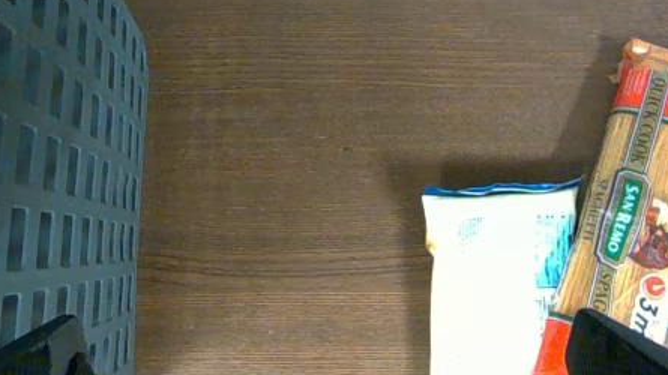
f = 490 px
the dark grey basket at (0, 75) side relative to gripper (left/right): left
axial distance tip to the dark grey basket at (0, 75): 0.12 metres
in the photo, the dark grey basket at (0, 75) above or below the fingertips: above
